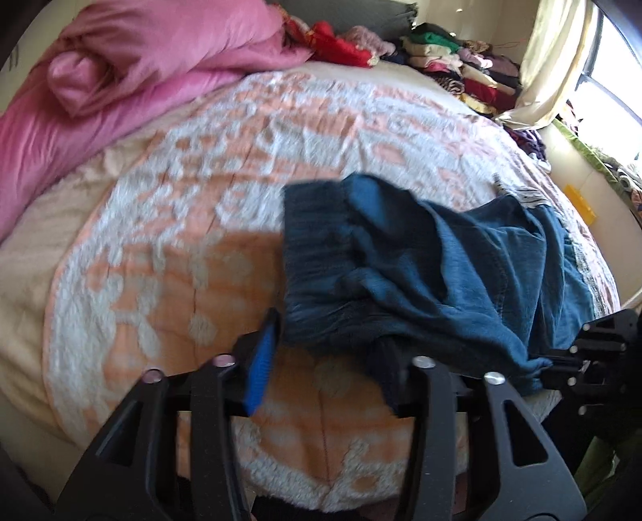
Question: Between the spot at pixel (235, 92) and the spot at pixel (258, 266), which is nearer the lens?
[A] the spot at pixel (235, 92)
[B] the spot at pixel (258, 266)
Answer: B

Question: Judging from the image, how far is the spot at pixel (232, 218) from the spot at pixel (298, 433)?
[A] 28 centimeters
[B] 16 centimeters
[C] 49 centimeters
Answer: B

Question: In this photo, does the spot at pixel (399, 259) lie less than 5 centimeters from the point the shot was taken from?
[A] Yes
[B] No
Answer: B

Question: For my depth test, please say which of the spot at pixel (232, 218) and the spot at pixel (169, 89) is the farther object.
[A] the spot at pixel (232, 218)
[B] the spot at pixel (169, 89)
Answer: B

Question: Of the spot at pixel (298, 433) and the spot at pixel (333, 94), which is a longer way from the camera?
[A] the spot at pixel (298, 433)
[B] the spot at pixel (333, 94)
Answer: B

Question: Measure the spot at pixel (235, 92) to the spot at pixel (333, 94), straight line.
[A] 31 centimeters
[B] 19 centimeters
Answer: B

